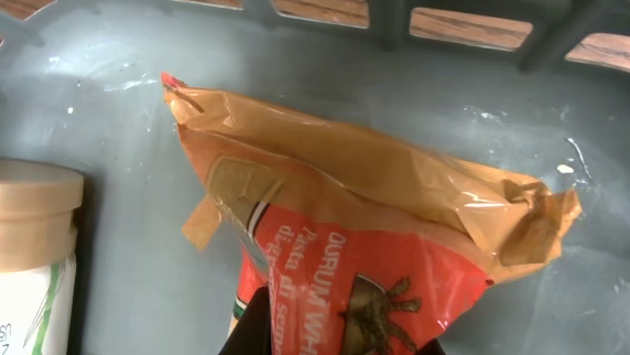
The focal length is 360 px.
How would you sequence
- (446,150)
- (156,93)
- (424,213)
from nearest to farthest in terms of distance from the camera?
(424,213) → (446,150) → (156,93)

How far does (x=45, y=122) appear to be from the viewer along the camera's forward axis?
0.140 m

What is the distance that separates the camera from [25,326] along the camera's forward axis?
0.111 meters

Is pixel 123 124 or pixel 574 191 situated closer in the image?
pixel 574 191

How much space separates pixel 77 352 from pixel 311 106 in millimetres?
124

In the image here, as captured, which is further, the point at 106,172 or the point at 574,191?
the point at 106,172

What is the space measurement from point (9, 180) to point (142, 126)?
0.134 feet

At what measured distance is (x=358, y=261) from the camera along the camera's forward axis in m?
0.068

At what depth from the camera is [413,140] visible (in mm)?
104

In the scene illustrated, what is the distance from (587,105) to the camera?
0.300ft

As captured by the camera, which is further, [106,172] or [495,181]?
[106,172]

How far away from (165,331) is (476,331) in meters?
0.101

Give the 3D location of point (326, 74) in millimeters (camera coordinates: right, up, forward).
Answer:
(4, 32, 110)

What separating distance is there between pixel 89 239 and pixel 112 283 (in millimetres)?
18

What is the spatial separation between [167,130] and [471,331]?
115mm

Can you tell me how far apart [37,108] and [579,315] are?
19.7cm

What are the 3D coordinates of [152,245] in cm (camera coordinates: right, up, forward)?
(-5.6, -2.4, 12.5)

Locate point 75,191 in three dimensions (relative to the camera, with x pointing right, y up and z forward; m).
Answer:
(-0.081, -0.005, 0.122)

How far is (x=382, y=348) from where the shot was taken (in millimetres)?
61

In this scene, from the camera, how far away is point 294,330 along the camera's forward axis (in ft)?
0.210

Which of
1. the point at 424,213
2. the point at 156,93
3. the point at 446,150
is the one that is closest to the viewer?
the point at 424,213

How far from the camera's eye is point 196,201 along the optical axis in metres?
0.121

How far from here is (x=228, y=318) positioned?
119 mm
